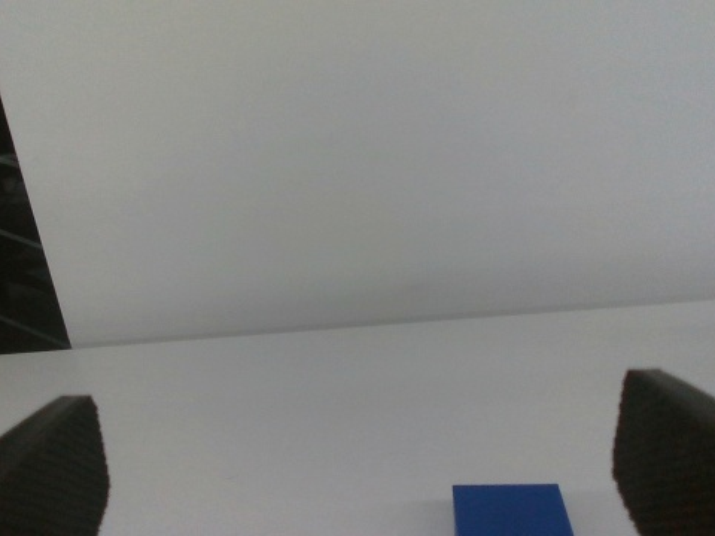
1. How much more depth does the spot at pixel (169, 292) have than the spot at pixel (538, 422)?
18.4 cm
